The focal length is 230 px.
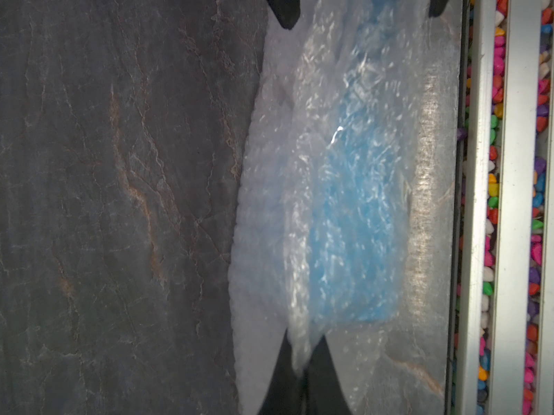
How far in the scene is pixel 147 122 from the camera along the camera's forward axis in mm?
223

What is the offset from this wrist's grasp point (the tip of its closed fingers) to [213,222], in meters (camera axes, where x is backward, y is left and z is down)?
(-0.111, 0.063, -0.037)

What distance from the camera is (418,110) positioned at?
0.162m

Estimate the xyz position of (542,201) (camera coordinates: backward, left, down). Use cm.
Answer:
(-15.1, -19.3, -0.4)

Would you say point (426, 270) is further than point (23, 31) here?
No

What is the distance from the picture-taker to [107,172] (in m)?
0.234

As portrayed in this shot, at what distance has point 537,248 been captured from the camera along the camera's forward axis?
15.0 centimetres

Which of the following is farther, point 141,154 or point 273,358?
point 141,154

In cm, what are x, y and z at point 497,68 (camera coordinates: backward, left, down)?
(-15.6, -16.4, -9.7)

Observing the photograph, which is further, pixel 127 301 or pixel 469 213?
pixel 127 301

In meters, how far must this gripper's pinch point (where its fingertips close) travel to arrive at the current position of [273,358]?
0.042

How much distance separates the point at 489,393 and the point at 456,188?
5.59 inches

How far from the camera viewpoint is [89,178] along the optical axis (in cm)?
23.9

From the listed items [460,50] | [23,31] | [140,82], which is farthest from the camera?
[23,31]

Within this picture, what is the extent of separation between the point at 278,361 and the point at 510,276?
0.187 metres

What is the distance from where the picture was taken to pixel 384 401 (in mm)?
173

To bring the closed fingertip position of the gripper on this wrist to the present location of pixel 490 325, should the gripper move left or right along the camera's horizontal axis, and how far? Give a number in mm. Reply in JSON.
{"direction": "right", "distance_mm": 151}

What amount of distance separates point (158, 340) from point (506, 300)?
0.283m

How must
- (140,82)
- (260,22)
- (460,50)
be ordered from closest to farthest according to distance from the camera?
(460,50), (260,22), (140,82)

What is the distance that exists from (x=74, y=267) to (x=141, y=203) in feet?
0.305

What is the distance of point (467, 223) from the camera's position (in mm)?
161

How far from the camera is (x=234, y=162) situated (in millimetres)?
201

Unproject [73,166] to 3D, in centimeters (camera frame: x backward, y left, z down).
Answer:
(-24.3, 19.3, -3.7)

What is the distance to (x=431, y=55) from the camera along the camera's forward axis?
0.162 metres

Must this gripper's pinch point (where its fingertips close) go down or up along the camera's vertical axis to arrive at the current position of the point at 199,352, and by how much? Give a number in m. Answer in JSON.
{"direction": "down", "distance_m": 0.068}

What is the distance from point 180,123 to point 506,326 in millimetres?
298

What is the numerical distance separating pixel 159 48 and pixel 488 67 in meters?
0.271
